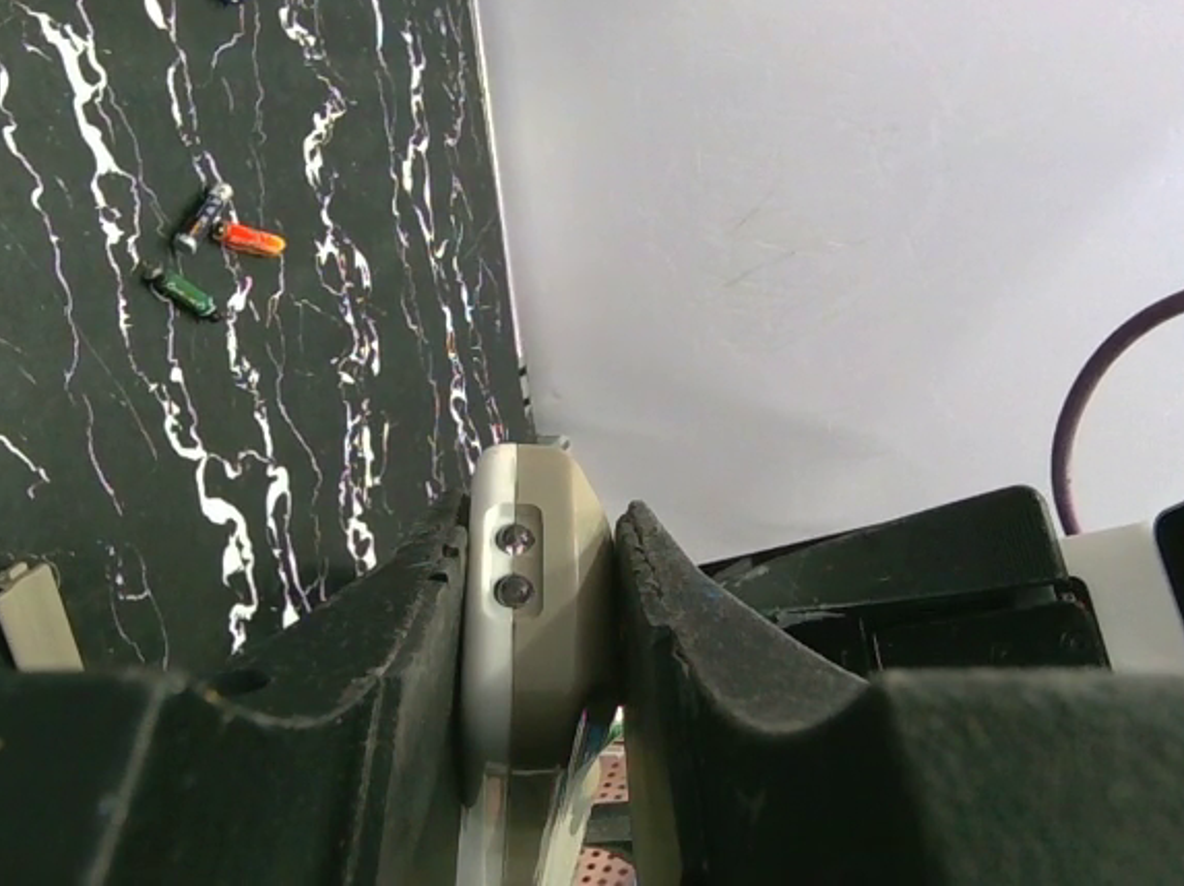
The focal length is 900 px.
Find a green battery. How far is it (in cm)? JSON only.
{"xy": [170, 286], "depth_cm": 39.3}
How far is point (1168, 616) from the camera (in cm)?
20.2
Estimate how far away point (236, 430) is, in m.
0.44
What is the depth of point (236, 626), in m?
0.44
